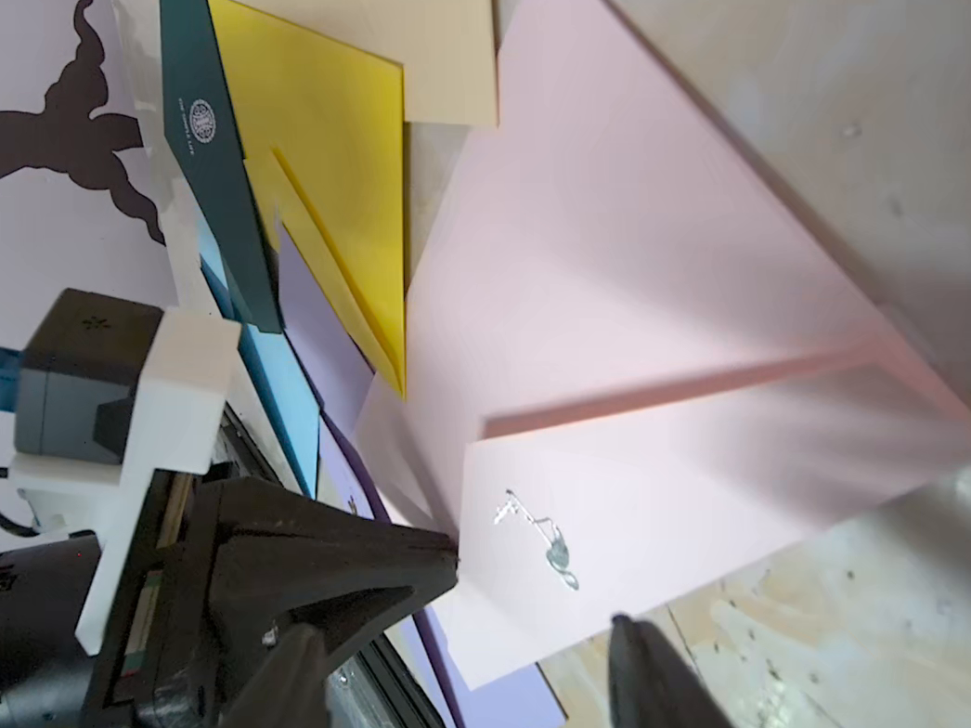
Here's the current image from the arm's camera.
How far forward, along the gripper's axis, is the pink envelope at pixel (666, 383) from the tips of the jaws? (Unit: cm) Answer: Around 5 cm.
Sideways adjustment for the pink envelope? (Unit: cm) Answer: Right by 4 cm.
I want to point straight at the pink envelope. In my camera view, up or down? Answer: Up.
